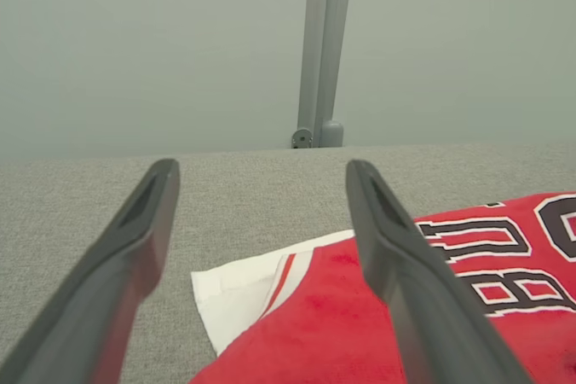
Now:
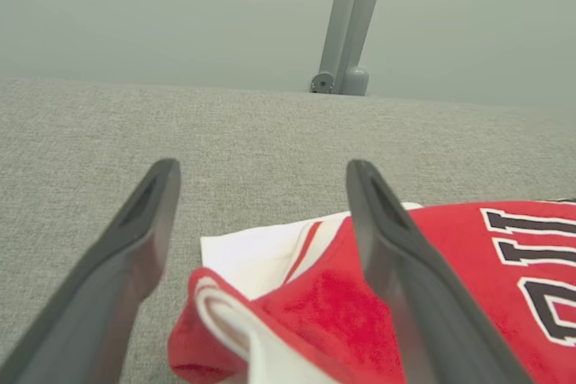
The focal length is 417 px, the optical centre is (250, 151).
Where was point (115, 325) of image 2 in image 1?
on the gripper
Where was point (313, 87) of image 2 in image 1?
[293, 142]
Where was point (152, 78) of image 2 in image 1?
[147, 148]
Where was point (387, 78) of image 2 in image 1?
[360, 127]
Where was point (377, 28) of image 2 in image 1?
[343, 85]
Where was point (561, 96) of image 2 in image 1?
[522, 127]
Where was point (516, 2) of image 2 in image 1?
[463, 49]
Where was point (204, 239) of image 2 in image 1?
[194, 273]
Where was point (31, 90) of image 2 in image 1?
[45, 170]
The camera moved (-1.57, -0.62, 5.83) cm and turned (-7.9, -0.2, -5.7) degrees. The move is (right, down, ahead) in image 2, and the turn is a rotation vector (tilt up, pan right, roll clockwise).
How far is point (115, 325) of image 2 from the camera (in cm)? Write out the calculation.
Match in image 1: it moves with the camera, so can't triangulate
Depth by eye ~ 6.9 cm
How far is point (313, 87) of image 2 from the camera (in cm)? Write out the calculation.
Match in image 1: (293, 142)
Lens distortion: small
With the camera's turn undone = (293, 142) rotated by (7.9, 0.2, 5.7) degrees = (299, 88)
Parallax in x = 299 - 313 = -14 px
Pixels from centre = 299 - 250 = 49 px
Depth = (focal length * move right - pixels from centre * move ahead) / parallax = (417 * (-1.57) - 49 * 5.83) / (-14) = (-654.69 - 285.67) / (-14) = -940.36 / (-14) = 67.2 cm
